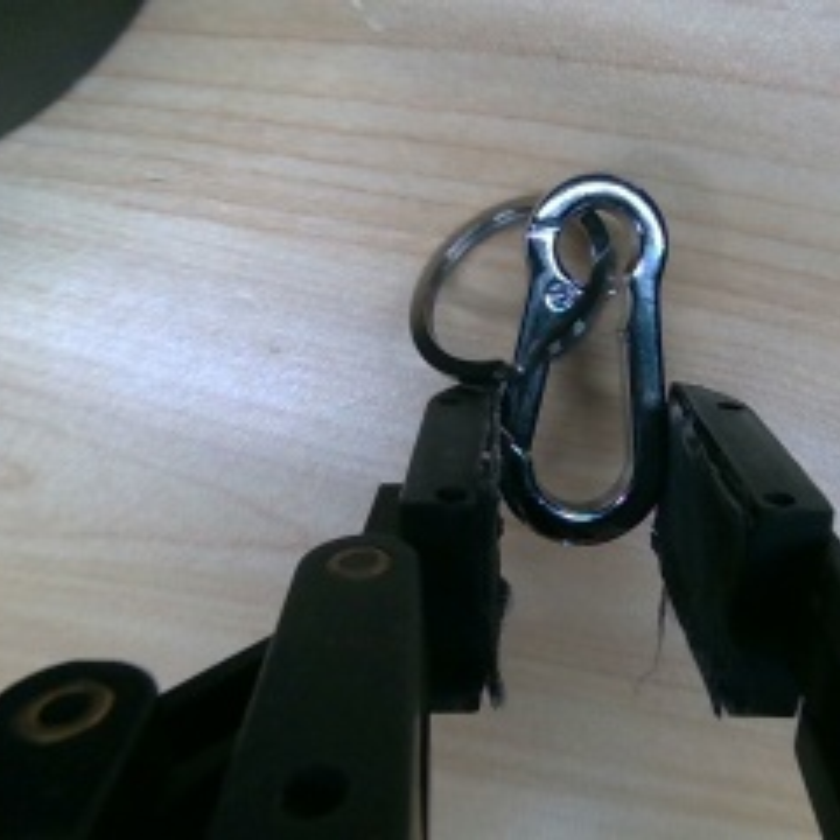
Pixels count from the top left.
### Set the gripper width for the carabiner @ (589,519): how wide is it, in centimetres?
1.8cm

